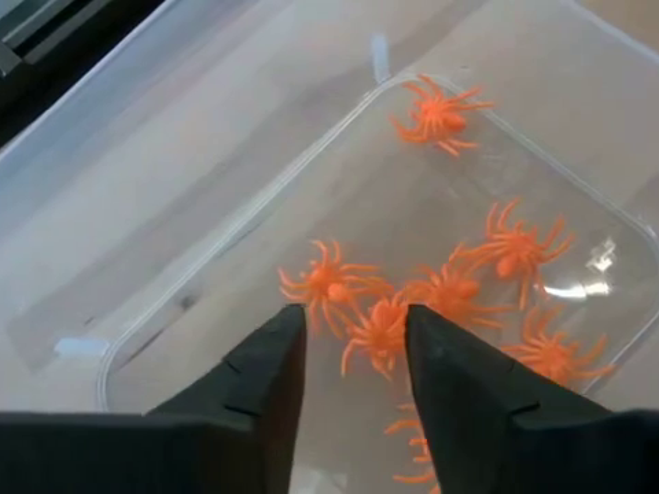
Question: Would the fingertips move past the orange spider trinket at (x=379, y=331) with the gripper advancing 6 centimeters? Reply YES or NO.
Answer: YES

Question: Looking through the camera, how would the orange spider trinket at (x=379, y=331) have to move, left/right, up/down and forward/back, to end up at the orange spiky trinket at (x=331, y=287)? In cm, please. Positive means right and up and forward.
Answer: [-1.6, 1.4, 0.7]

